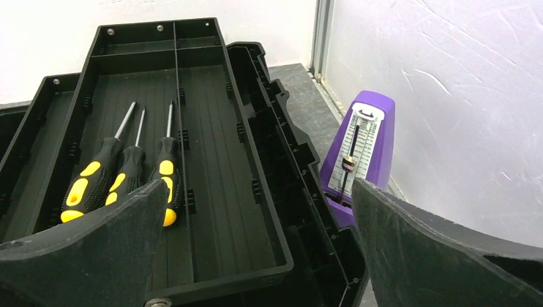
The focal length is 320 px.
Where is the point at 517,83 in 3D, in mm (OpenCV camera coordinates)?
(238, -68, 311)

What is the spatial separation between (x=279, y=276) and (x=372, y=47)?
474 mm

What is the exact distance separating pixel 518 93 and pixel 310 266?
0.26 metres

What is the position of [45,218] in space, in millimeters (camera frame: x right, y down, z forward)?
(-150, 43, 203)

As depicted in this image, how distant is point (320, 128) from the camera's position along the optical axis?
0.60 m

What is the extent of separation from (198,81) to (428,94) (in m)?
0.30

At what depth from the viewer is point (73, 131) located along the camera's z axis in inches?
10.60

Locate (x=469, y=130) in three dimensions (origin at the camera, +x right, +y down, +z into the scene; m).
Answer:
(0.233, -0.027, 0.377)

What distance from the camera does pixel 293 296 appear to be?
0.28 meters

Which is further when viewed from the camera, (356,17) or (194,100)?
(356,17)

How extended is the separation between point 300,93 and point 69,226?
0.62 metres

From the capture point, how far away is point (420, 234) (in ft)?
0.29

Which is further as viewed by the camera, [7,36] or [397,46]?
[7,36]

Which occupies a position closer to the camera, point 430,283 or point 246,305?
point 430,283

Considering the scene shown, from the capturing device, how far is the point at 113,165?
24.3 centimetres

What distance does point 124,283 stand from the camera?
103 mm

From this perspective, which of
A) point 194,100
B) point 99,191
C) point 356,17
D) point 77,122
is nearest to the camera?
point 99,191

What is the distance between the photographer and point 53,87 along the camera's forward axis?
43.1 cm

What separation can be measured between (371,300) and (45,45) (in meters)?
0.73

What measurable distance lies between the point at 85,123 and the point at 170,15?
1.391 ft

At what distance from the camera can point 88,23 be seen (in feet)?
1.98

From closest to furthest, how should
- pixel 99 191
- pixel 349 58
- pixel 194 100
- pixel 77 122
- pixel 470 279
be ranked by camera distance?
1. pixel 470 279
2. pixel 99 191
3. pixel 77 122
4. pixel 194 100
5. pixel 349 58

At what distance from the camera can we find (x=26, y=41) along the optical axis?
59.6cm
